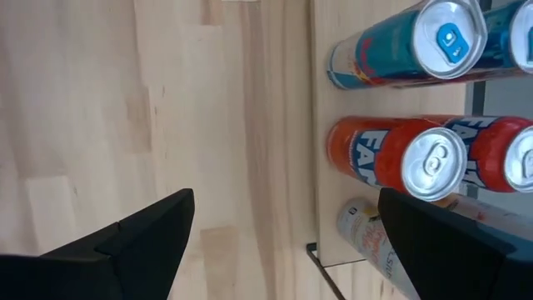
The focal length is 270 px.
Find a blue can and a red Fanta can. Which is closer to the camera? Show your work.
Blue can: pixel (422, 45), depth ≈ 16.6 cm
Red Fanta can: pixel (402, 154), depth ≈ 18.9 cm
Depths: 16.6 < 18.9
Answer: blue can
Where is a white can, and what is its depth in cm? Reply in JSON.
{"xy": [360, 224], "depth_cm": 28.1}
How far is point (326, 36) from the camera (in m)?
0.289
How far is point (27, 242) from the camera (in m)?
0.303
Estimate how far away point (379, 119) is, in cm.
24.2
